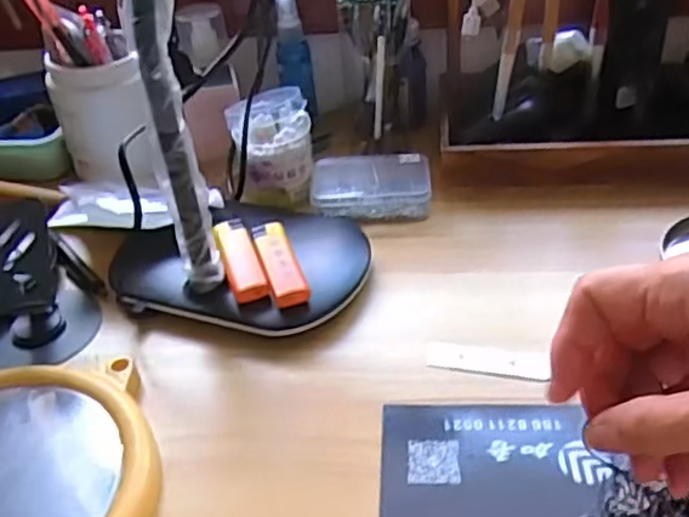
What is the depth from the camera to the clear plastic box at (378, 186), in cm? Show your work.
Edges: (310, 189), (432, 185)
Physical size parallel to the image plane ≈ 10.0 cm
Apparent size = √((432 − 310)² + (189 − 185)²) = 122 px
Focal length ≈ 720 px
Depth = focal length × physical size / apparent size = 720 × 10.0 / 122 = 59.0 cm
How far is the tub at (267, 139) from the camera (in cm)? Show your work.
Edges: (274, 88), (274, 205)
Physical size parallel to the image plane ≈ 9.5 cm
Apparent size = 205 − 88 = 117 px
Depth = focal length × physical size / apparent size = 720 × 9.5 / 117 = 58.5 cm
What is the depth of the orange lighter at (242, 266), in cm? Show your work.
Edges: (227, 220), (254, 301)
Physical size parallel to the image plane ≈ 5.9 cm
Apparent size = √((254 − 227)² + (301 − 220)²) = 85 px
Depth = focal length × physical size / apparent size = 720 × 5.9 / 85 = 50.0 cm
